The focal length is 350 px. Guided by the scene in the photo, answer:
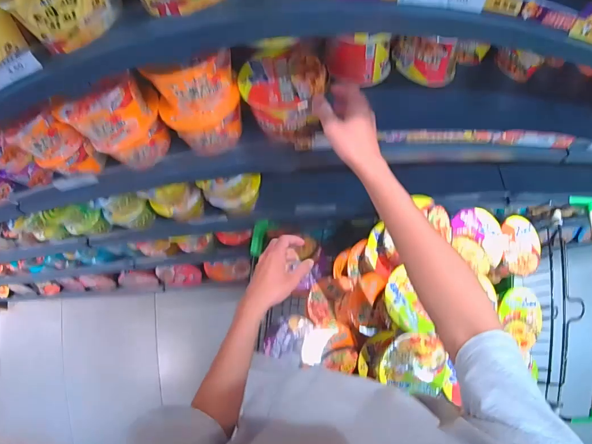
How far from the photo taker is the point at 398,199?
1.283 feet

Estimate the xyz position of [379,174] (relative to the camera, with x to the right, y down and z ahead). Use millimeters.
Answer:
(99, -58, 405)

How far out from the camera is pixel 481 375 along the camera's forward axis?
0.911ft

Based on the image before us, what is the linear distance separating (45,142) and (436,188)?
0.889 metres

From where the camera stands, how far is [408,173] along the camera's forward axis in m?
0.857

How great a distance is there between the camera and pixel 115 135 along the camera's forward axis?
45.8 cm

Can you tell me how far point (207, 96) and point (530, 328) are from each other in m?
0.799

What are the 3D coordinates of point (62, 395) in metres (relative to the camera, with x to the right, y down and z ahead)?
(-1.268, 0.893, 1.384)

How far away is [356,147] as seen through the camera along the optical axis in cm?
42.0

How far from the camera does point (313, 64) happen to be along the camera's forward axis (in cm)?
51.2

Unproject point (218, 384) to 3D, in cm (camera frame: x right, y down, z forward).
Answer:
(-10.5, 21.6, 42.0)

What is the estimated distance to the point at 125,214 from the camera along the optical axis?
0.789 metres

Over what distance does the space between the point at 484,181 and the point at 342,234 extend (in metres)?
0.454

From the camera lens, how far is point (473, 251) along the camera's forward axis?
26.54 inches

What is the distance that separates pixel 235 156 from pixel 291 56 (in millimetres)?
283

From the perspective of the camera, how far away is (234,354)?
0.444m

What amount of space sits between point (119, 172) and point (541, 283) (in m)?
0.957
